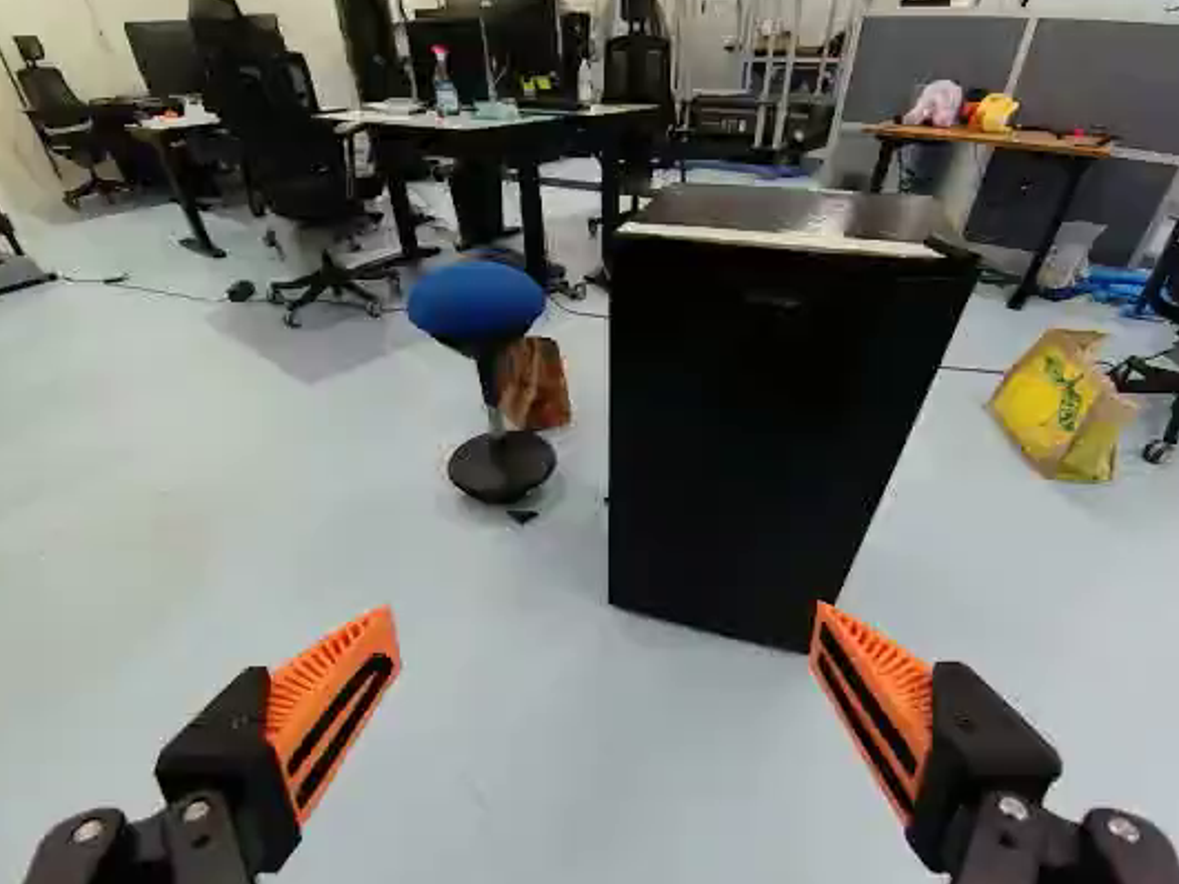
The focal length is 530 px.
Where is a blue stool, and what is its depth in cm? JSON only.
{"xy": [476, 307], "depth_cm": 111.5}
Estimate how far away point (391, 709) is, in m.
1.016
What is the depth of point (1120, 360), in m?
2.123
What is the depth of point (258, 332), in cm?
245.1
